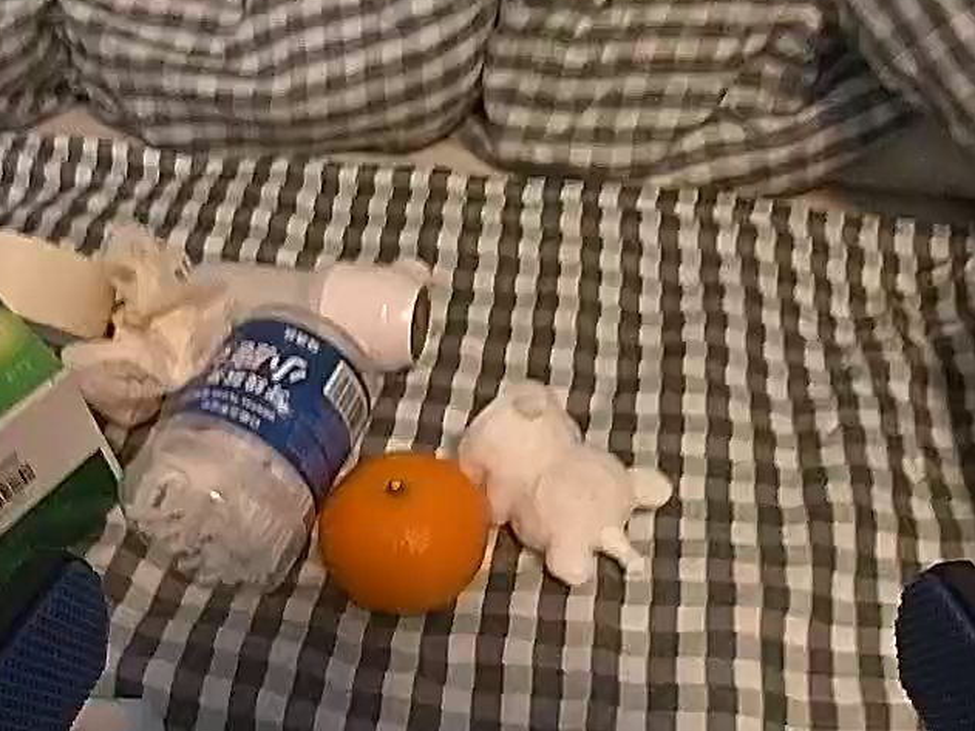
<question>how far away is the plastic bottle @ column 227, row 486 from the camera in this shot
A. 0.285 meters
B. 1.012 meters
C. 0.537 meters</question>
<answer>A</answer>
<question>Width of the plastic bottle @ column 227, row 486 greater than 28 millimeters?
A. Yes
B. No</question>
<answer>A</answer>
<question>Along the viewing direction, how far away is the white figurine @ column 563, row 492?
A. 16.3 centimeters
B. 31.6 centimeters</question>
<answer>B</answer>
